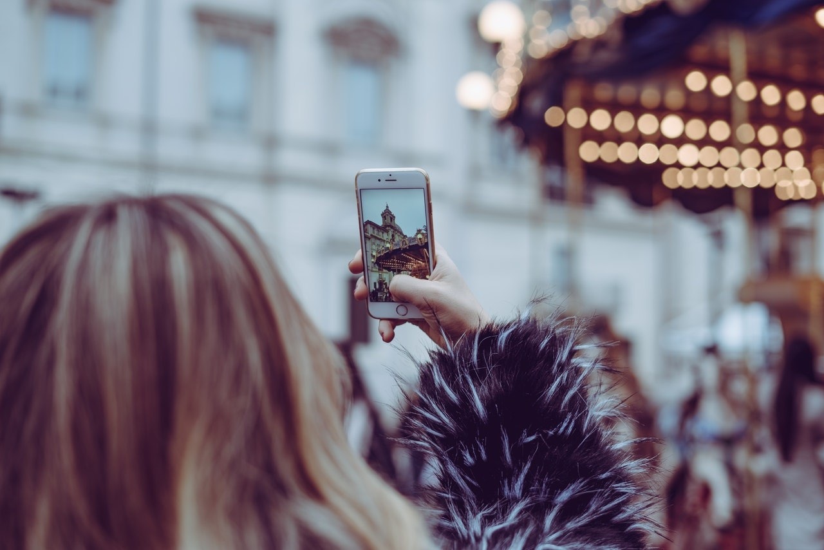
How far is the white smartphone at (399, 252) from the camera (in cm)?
148.6
